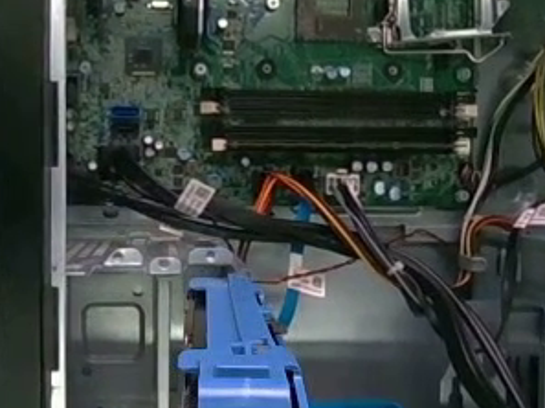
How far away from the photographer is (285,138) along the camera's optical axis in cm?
41.8

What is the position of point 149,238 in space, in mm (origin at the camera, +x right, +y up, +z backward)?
(-71, -19, -416)

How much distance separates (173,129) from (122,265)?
15.5 cm

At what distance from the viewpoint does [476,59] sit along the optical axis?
0.43m

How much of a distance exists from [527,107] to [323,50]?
13.0 centimetres

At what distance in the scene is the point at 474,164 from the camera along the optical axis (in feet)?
1.47

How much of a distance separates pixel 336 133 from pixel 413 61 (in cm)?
6.6

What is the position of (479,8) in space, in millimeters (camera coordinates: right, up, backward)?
(118, 112, -429)

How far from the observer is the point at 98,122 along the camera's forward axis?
41.0 cm

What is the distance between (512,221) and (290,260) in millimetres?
127

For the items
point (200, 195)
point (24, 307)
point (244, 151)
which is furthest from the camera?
point (244, 151)

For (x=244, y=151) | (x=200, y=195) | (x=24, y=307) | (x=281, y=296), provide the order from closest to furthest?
1. (x=24, y=307)
2. (x=200, y=195)
3. (x=281, y=296)
4. (x=244, y=151)

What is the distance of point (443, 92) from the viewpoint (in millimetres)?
438

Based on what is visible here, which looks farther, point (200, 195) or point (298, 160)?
point (298, 160)

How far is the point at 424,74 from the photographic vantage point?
1.451 ft

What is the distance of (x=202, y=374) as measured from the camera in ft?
0.48

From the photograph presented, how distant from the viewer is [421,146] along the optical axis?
435 millimetres

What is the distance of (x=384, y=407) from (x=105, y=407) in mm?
192

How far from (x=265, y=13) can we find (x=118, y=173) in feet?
0.43

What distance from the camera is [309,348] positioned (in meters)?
0.46

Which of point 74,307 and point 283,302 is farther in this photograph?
point 74,307

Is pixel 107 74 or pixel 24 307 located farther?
pixel 107 74

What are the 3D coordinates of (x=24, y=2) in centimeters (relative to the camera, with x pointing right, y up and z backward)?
(-8.9, 7.2, -25.3)
